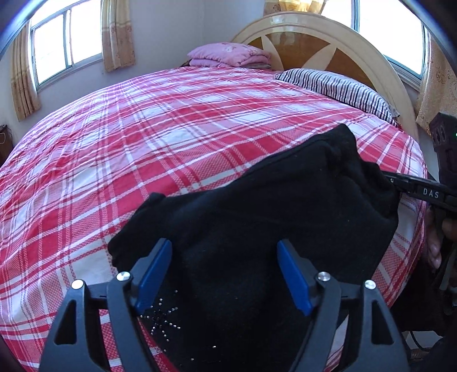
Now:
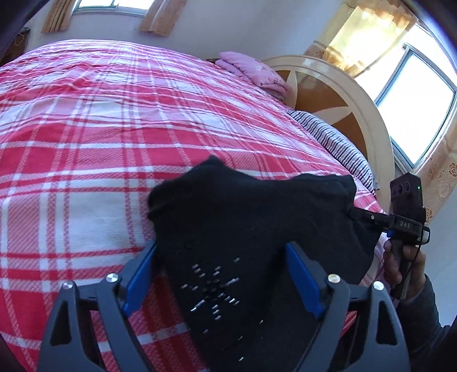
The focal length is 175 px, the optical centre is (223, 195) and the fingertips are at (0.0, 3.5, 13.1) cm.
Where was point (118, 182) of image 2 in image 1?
[98, 242]
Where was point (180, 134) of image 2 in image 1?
[144, 171]
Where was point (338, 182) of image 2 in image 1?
[323, 143]
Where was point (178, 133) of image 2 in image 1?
[142, 171]
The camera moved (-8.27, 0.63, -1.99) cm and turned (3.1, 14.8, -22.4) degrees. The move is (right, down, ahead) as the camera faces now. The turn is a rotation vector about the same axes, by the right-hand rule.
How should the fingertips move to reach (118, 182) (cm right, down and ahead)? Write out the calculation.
Match in image 1: (98, 242)
Lens distortion: too large to triangulate
Depth ~ 11.8 cm
Right of the camera ~ -8.1 cm
Down from the camera ~ -1.0 cm
From the fingertips = (right, down, depth) - fingertips = (-8.1, -1.0, 11.8) - (0.0, 3.5, 13.1) = (-8.1, -4.5, -1.3) cm
Would the fingertips close on that exact spot? no
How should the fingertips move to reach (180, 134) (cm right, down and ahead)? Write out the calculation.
Match in image 1: (144, 171)
Lens distortion: small
Corrected for the turn = (144, 171) rotated by (-3.1, -14.8, 22.4) degrees = (100, 135)
Shift in x = 100 - 180 = -80 px
Pixels from centre = 100 - 223 = -123 px
Depth = (focal length * move right - pixels from centre * move ahead) / shift = (175 * (-8.27) - (-123) * (-1.99)) / (-80) = (-1447.25 - 244.77) / (-80) = -1692.02 / (-80) = 21.2 cm
Right of the camera ~ -5.5 cm
Down from the camera ~ -7.8 cm
From the fingertips = (right, down, depth) - fingertips = (-5.5, -7.8, 21.2) - (0.0, 3.5, 13.1) = (-5.5, -11.3, 8.1) cm
Would the fingertips close on that exact spot? no
